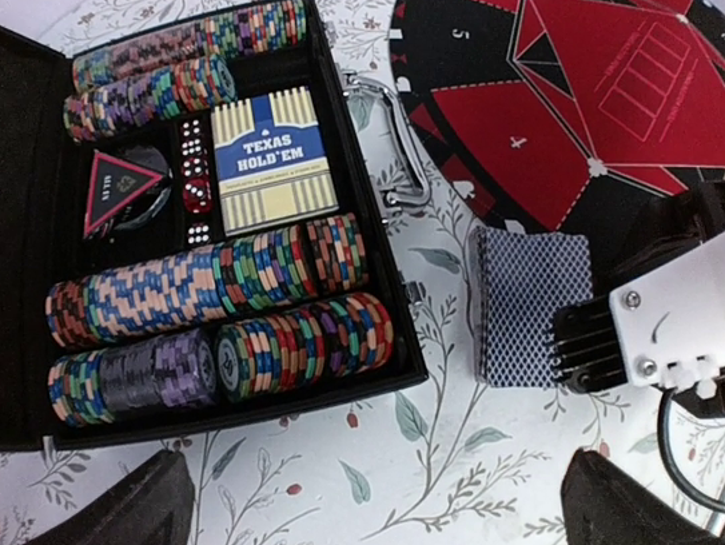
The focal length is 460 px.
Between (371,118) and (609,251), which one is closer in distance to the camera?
(609,251)

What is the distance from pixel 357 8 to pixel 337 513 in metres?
0.37

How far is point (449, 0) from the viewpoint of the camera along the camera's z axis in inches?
13.69

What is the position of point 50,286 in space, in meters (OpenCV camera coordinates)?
(-0.178, 0.010, 0.218)

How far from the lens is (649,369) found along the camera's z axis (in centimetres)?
13.2

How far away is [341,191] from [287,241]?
0.05 m

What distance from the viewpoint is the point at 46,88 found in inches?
10.74

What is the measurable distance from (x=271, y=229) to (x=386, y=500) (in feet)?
0.52

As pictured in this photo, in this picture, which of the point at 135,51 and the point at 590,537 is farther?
the point at 135,51

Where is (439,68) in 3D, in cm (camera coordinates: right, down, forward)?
(5.8, -15.3, 31.7)

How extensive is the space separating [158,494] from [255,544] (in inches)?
6.49

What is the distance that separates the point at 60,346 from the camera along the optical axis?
0.699 ft

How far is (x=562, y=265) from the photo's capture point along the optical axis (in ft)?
0.76

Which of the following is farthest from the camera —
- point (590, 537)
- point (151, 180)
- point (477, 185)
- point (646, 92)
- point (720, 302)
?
point (646, 92)

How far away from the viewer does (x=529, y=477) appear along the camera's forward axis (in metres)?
0.22

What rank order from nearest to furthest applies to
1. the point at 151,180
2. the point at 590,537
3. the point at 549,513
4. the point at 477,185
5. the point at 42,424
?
the point at 590,537
the point at 42,424
the point at 549,513
the point at 151,180
the point at 477,185

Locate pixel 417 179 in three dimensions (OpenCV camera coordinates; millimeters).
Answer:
(34, -58, 279)

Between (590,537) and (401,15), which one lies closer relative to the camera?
(590,537)

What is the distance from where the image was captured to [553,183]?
0.28 metres

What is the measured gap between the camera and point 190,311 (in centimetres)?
21.7

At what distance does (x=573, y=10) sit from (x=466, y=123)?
20.2 cm

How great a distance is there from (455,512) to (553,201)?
0.658ft

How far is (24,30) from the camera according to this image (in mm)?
325
